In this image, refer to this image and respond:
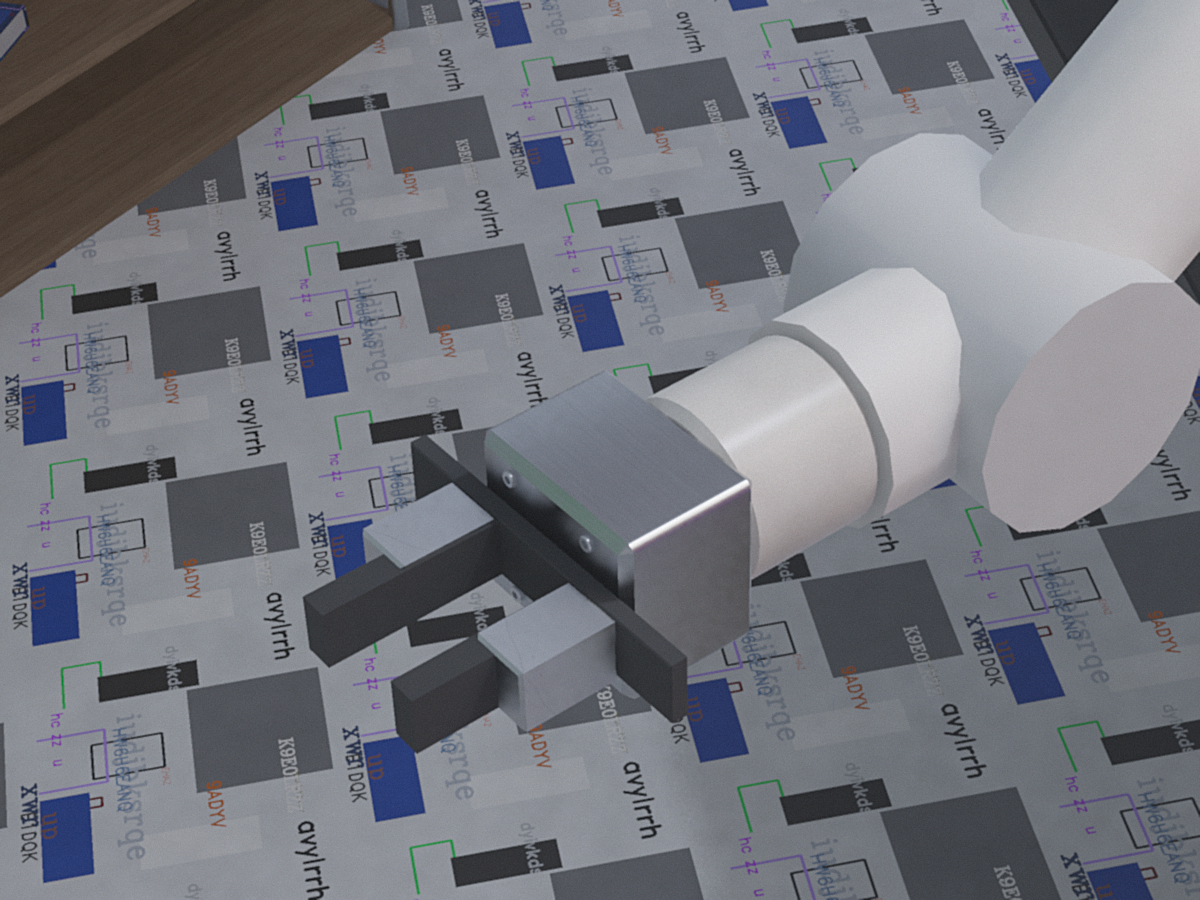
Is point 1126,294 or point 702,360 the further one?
point 702,360

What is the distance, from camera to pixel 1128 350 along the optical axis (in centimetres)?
78.8

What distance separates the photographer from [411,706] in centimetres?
69.9

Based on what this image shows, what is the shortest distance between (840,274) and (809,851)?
116.3 centimetres

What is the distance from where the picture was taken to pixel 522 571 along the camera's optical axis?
75.0cm

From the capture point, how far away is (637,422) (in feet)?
2.460

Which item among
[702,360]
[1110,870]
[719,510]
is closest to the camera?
[719,510]

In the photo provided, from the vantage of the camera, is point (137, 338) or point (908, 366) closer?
point (908, 366)

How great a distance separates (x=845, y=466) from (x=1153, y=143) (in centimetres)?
12.9

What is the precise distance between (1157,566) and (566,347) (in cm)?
54.5

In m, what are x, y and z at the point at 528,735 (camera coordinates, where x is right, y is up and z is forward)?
(-0.053, -0.210, 2.020)

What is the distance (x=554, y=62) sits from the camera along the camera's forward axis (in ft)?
8.750

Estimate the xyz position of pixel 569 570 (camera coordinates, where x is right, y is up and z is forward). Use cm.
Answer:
(-0.8, -3.2, 73.2)

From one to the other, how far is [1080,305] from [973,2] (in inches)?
78.36

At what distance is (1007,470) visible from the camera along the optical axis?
2.575 feet

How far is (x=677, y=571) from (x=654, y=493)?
0.071 ft

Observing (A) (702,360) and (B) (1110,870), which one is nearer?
(B) (1110,870)

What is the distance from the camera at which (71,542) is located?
2.204 meters

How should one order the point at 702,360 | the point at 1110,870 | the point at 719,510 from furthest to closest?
the point at 702,360 > the point at 1110,870 > the point at 719,510

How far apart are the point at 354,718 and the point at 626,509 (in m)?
1.347

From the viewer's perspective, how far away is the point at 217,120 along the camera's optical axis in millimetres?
2604

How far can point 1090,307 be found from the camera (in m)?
0.765

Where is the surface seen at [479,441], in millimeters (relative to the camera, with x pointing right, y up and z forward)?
(-99, 7, 2264)
